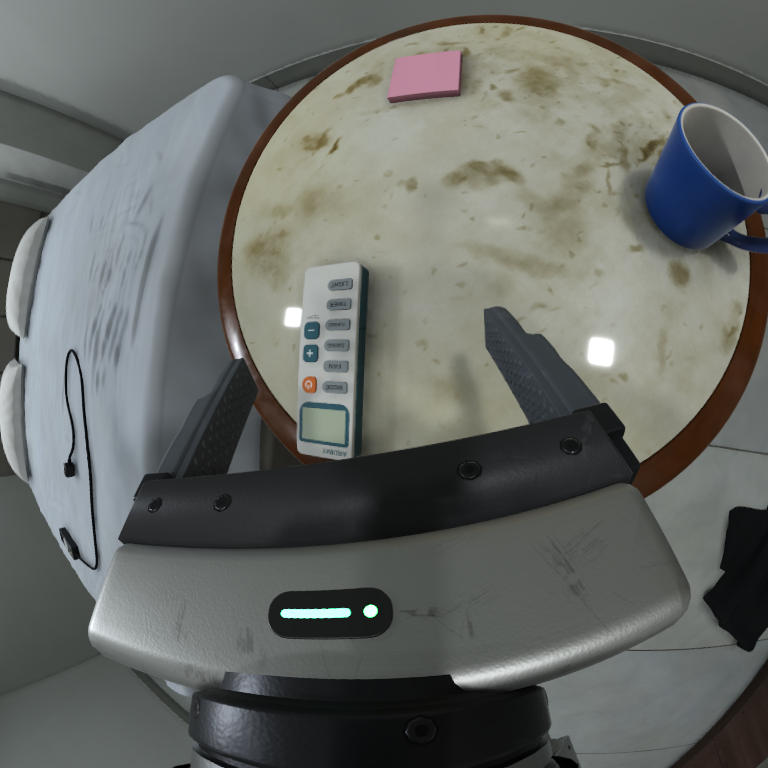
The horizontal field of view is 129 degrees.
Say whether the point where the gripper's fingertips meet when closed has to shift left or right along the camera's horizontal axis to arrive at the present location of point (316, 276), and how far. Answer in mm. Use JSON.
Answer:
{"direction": "left", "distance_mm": 49}

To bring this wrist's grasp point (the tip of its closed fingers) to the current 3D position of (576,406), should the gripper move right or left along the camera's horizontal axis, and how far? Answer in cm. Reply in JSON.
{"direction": "right", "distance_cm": 6.2}

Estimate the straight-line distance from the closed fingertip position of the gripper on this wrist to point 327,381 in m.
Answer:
0.13

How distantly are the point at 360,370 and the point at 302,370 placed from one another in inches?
2.03

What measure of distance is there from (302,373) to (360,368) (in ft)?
0.17

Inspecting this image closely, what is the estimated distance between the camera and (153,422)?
46.0cm

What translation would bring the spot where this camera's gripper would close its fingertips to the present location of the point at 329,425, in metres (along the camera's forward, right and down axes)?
(0.124, -0.035, 0.049)

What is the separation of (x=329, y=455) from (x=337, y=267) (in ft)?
0.52

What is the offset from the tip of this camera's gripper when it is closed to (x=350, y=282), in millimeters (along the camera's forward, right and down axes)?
(115, -18, -67)

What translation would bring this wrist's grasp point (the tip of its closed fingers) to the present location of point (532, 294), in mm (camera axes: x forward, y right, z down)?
(82, 121, -52)

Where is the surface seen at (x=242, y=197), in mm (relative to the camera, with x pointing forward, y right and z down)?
(348, -173, -228)

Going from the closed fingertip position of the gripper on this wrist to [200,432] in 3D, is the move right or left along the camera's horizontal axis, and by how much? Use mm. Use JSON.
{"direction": "left", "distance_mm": 56}

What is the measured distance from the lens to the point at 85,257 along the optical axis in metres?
0.61

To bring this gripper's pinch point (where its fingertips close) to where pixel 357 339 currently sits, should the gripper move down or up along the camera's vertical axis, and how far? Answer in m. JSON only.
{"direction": "up", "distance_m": 0.021}

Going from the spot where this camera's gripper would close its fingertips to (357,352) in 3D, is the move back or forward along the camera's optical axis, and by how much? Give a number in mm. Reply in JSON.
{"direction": "forward", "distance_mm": 119}

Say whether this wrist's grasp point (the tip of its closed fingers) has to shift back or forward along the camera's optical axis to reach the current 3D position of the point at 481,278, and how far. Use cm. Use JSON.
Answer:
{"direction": "forward", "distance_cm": 9.7}

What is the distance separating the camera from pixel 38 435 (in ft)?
2.84

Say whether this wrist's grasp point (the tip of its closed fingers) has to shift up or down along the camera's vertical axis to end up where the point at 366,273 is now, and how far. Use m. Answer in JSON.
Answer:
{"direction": "up", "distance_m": 0.079}

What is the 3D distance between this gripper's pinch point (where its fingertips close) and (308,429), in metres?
0.15

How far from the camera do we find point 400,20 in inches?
25.29
